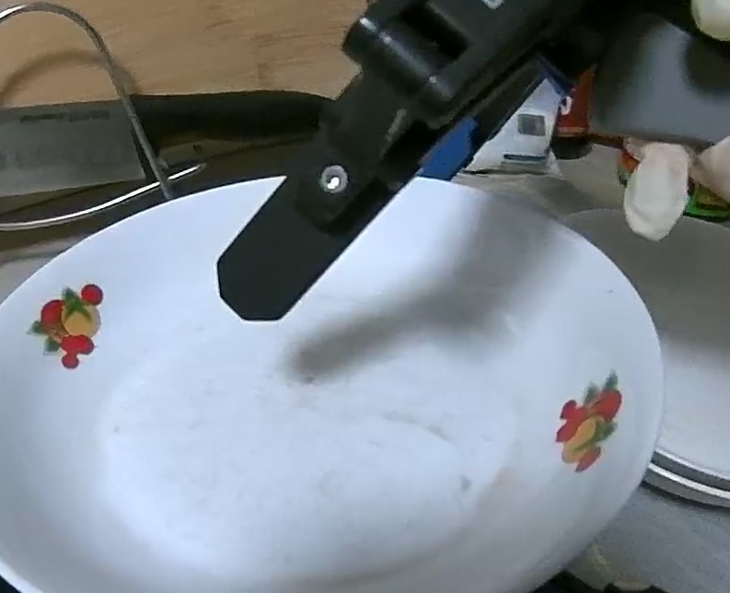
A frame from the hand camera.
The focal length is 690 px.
Tell me: the spot at pixel column 376, row 295 or the spot at pixel column 330, row 494, which is nearer the camera? Use a full sentence.
Answer: Of the spot at pixel column 376, row 295 and the spot at pixel column 330, row 494, nearest the camera position is the spot at pixel column 330, row 494.
What's the as-the-crow-flies distance from the spot at pixel column 416, row 432 to the spot at pixel column 86, row 170? Use a full sentence.
Answer: Going straight from the spot at pixel column 416, row 432 to the spot at pixel column 86, row 170 covers 24.5 centimeters.
I need to know if the spot at pixel column 86, row 170 is closer than 20 centimeters to the camera.
Answer: No.
